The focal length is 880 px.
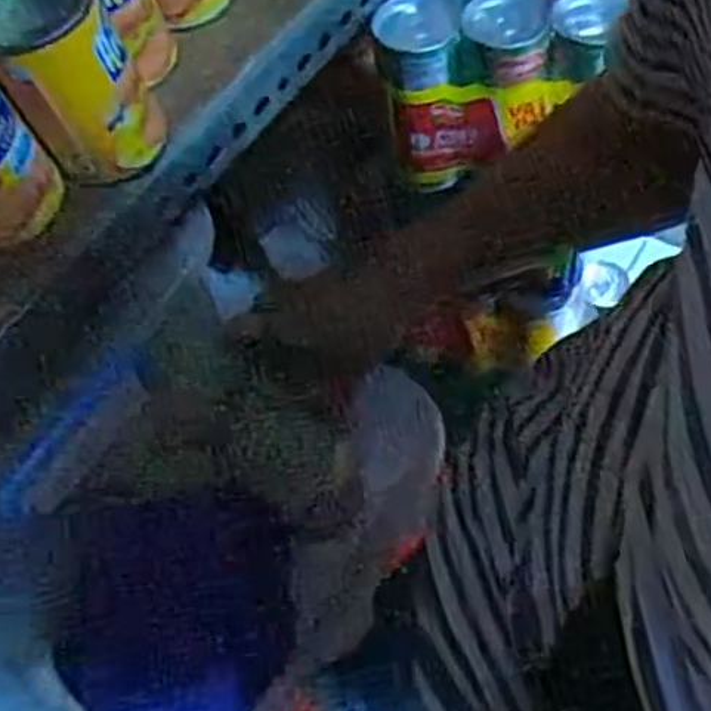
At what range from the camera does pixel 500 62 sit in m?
0.488

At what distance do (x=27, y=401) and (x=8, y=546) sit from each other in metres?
0.090

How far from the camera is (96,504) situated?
0.606 meters

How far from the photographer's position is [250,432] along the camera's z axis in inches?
24.69

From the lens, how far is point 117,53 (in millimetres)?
370

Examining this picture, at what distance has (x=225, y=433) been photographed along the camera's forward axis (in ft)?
2.047

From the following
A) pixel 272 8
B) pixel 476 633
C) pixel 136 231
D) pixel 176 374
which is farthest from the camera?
pixel 176 374

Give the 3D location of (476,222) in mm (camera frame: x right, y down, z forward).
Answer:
(83, -91, 590)

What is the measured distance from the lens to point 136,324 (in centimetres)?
58.2

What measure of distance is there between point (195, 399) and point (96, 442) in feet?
0.218

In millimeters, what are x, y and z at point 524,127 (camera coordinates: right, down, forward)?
(104, -141, 525)

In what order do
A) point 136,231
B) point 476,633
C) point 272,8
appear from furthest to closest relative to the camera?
point 136,231, point 272,8, point 476,633

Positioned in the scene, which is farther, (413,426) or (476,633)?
(413,426)

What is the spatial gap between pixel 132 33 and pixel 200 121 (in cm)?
5.6

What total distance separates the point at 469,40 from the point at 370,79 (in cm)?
6.1

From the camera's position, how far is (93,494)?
1.983 ft

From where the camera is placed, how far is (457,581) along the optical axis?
0.399 meters

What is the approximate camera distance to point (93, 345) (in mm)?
581

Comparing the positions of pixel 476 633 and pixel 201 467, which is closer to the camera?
pixel 476 633

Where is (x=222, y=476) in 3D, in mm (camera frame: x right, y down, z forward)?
(-90, 82, 631)

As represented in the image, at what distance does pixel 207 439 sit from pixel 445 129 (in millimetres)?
266

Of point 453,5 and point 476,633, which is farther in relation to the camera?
point 453,5

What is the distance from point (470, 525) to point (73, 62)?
26.0cm
